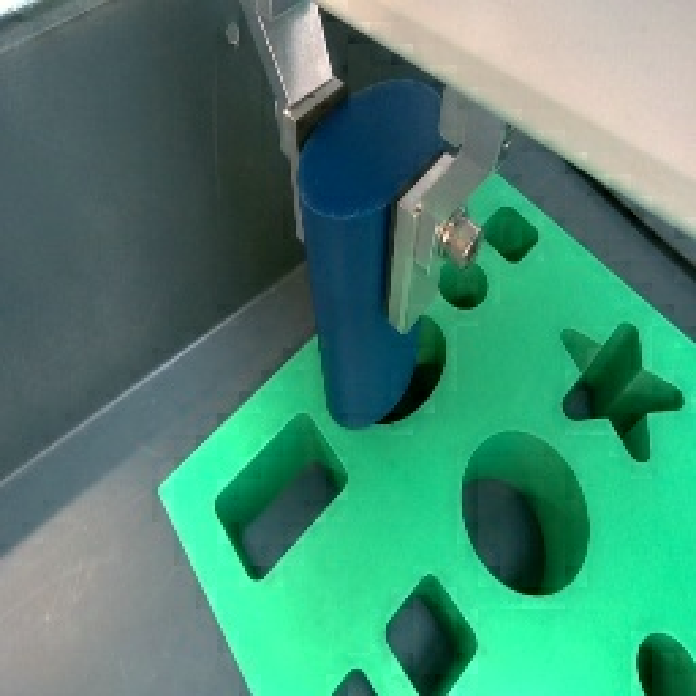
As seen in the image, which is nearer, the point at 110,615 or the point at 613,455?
the point at 613,455

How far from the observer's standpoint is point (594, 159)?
68 millimetres

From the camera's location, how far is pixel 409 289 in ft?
0.40

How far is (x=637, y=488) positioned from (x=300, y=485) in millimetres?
160

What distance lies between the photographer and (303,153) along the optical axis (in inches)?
4.81

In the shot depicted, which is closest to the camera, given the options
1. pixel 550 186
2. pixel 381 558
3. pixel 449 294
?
pixel 381 558

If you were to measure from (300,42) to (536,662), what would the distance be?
17.9cm

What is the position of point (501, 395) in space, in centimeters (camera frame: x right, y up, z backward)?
(7.6, -1.7, -20.0)

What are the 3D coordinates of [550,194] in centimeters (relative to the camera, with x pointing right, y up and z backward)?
(15.8, 8.7, -31.7)

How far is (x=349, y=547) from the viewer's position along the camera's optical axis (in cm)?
17.7

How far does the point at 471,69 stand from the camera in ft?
0.25

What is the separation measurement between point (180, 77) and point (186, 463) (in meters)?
0.14

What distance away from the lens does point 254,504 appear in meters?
0.22

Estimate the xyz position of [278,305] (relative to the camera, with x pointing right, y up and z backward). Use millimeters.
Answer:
(-42, 21, -287)

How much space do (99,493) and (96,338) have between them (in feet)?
0.22

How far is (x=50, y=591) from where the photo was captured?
22.1cm

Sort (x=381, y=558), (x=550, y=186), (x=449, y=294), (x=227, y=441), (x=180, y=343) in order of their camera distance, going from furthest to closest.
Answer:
1. (x=550, y=186)
2. (x=180, y=343)
3. (x=449, y=294)
4. (x=227, y=441)
5. (x=381, y=558)

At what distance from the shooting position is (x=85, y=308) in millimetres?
233

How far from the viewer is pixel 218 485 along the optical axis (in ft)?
0.62

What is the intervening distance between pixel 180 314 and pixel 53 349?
7.0 centimetres

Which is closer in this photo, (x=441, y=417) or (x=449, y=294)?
(x=441, y=417)

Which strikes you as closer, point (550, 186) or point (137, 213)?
point (137, 213)

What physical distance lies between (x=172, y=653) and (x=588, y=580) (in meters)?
0.19
